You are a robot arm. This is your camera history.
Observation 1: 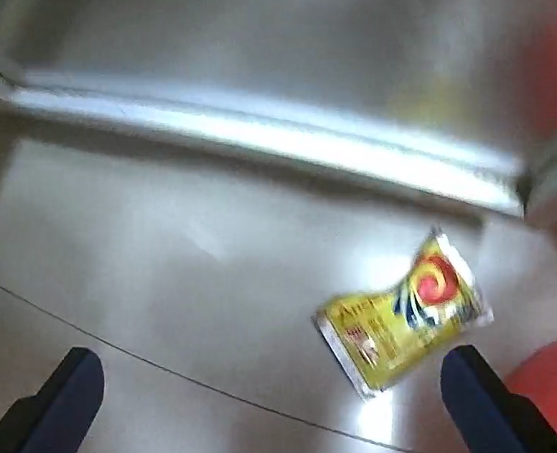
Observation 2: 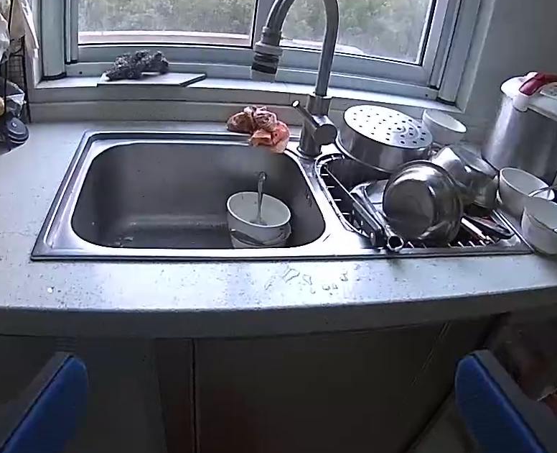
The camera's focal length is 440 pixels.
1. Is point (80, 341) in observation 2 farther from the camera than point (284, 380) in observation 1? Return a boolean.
True
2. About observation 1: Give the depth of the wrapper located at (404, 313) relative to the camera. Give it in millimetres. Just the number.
232
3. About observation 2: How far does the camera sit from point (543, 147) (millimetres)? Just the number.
767
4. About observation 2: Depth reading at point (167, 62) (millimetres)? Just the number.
827
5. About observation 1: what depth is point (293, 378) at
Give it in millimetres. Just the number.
225
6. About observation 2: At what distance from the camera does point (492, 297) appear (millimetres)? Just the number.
513
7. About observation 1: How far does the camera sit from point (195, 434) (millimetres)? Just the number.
221
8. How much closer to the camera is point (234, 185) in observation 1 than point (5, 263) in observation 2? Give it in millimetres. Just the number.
139
